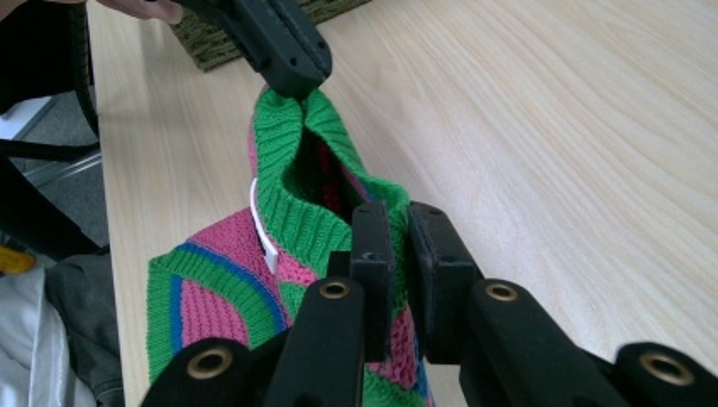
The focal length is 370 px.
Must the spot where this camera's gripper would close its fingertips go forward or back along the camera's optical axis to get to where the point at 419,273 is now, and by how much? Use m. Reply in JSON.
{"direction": "back", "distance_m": 0.032}

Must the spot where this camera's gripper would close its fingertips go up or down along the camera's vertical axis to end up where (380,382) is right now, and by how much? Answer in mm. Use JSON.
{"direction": "down", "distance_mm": 39}

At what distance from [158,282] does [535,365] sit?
254mm

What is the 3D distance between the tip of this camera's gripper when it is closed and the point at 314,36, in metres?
0.082

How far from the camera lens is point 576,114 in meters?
0.254

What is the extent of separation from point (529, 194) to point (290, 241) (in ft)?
0.599

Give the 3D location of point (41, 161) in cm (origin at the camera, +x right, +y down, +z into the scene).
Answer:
(-108.4, -14.1, 124.8)

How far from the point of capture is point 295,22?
14.0 cm

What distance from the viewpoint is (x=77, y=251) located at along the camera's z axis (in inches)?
20.24

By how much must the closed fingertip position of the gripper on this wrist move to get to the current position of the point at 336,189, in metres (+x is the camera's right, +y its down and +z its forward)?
(-0.019, -0.013, 0.053)

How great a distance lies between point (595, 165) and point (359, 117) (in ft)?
0.542

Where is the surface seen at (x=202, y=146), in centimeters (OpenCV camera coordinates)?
(-12.9, -4.7, 30.4)

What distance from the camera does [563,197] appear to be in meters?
0.228

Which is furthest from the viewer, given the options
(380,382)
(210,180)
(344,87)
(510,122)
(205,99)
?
(205,99)

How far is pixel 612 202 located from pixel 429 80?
15.5 cm

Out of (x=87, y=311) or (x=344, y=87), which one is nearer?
(x=344, y=87)

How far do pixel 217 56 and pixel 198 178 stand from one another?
12.7 cm

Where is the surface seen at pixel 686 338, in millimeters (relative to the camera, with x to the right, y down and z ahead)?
(164, 67, 183)

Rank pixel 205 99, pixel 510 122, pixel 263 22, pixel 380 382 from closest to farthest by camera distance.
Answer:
1. pixel 380 382
2. pixel 263 22
3. pixel 510 122
4. pixel 205 99

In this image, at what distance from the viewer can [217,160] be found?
0.294 meters

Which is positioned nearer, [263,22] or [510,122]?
[263,22]

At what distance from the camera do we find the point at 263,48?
5.47 inches

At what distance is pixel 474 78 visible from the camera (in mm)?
285

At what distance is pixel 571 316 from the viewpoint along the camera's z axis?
0.197 meters

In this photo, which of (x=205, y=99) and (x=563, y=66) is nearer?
(x=563, y=66)

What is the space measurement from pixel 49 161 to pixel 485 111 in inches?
58.97

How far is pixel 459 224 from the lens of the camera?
232 millimetres
